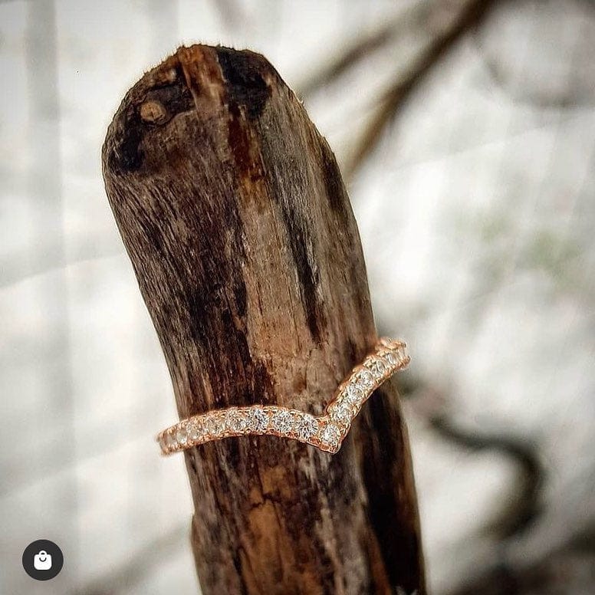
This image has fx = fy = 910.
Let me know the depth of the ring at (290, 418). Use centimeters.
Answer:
6.7 cm
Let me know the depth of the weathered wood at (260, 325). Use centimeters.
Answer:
6.8 cm
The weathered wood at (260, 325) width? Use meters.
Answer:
0.016 m
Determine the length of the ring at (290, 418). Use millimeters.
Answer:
20 mm
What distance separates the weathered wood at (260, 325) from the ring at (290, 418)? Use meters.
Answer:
0.007 m
